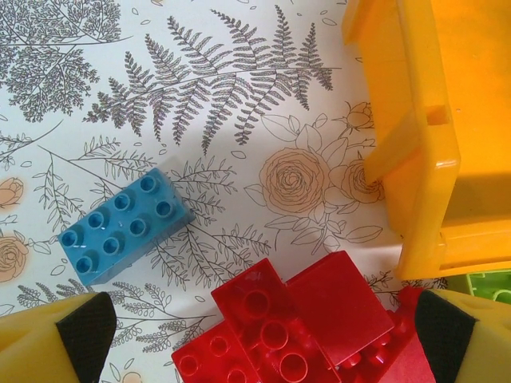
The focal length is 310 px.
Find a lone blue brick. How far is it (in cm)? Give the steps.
Pixel: (126, 225)
Edges: (72, 265), (177, 192)
Apparent size = √((177 − 72)² + (265 − 192)²) = 128 px
True size ≈ 6.3 cm
Distance from the camera = focal length × true size ÷ apparent size = 310 × 6.3 ÷ 128 = 15.3 cm
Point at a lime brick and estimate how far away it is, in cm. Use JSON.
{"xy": [488, 285], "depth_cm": 14.7}
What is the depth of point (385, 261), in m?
0.167
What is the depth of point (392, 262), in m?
0.167
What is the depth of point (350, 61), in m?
0.194
